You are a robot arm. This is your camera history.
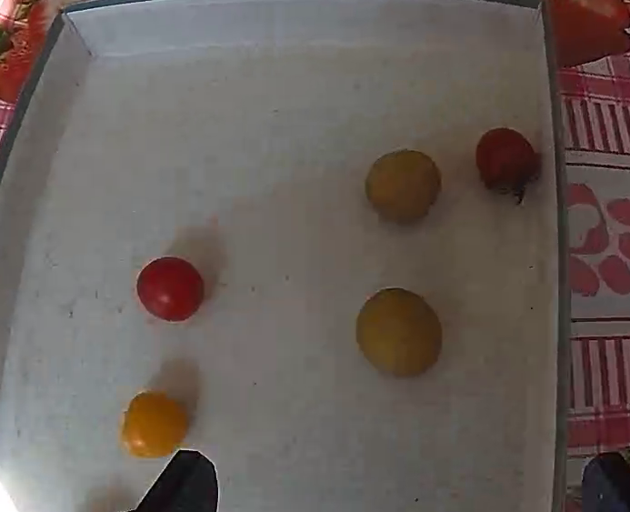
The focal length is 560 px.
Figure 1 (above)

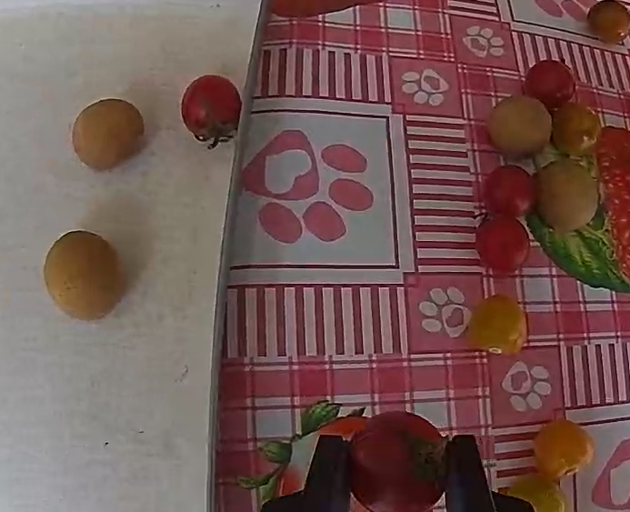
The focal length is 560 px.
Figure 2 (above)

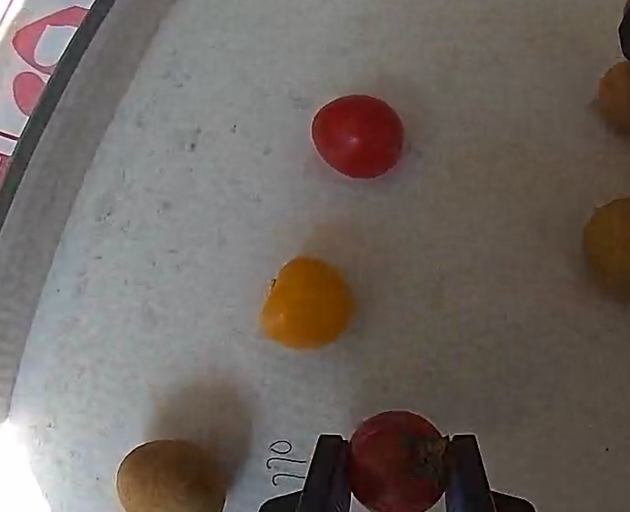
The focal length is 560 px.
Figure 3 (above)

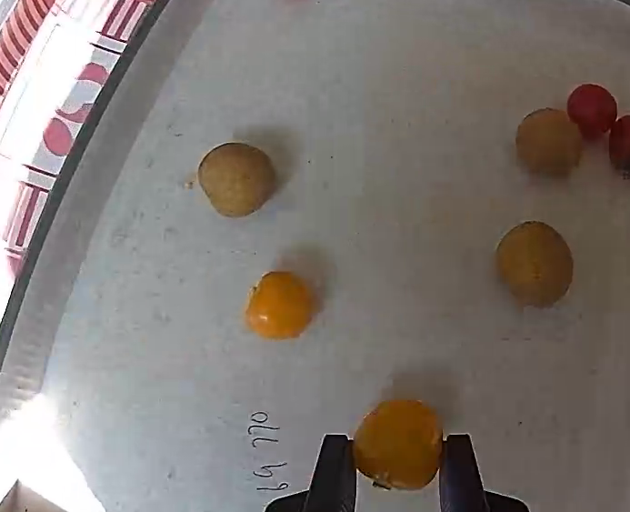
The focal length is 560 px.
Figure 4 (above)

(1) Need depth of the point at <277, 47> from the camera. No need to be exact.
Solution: 22 cm
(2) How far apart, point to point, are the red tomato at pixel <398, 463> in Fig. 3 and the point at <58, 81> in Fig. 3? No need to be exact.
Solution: 13 cm
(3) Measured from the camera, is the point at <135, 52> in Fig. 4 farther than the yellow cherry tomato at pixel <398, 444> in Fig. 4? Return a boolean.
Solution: True
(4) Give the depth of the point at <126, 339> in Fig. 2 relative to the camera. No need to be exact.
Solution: 18 cm
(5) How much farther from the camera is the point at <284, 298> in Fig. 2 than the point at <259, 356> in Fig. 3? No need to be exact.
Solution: 5 cm
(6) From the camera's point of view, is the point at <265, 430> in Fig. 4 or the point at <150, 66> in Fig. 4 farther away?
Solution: The point at <150, 66> in Fig. 4
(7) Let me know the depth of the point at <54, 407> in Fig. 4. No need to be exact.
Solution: 18 cm
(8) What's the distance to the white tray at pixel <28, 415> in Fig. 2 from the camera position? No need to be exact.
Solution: 17 cm
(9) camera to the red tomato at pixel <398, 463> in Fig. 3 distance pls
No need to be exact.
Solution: 11 cm
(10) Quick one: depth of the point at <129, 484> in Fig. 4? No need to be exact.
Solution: 17 cm
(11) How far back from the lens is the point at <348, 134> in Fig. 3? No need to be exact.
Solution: 14 cm
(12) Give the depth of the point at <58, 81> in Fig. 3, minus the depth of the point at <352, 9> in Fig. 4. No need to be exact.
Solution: -9 cm
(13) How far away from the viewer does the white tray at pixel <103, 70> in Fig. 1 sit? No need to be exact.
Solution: 24 cm
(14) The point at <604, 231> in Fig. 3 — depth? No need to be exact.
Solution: 13 cm
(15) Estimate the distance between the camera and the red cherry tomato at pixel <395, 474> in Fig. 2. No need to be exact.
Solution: 10 cm
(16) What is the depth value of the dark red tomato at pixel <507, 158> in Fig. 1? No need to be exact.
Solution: 18 cm
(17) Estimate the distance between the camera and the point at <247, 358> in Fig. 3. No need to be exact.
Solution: 14 cm
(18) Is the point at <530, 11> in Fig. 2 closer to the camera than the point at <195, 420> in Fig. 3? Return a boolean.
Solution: False
